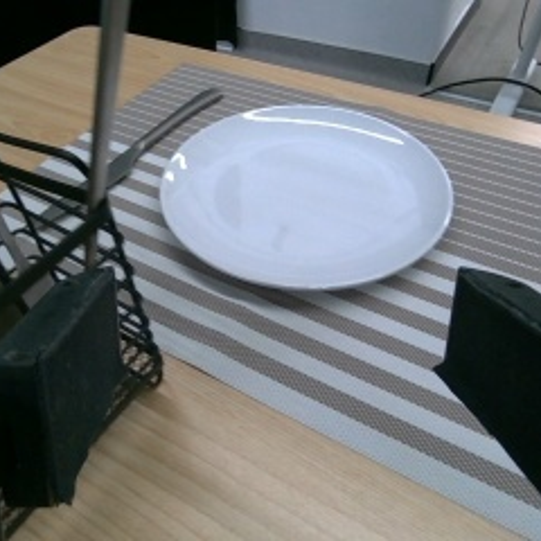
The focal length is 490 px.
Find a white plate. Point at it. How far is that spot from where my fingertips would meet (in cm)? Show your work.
Where the fingertips would meet: pixel (278, 307), depth ≈ 11.2 cm
White plate: pixel (309, 192), depth ≈ 35.6 cm
Ahead = object depth - fingertip depth = 35.6 - 11.2 = 24.4 cm
Right of the fingertips ≈ 4.2 cm
Down from the fingertips ≈ -6.6 cm
Distance = sqrt(ahead^2 + right^2 + down^2) = sqrt(24.4^2 + 4.2^2 + (-6.6)^2) = 25.6 cm
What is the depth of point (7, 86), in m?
0.51
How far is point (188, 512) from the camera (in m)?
0.22
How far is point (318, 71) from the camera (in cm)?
188.7
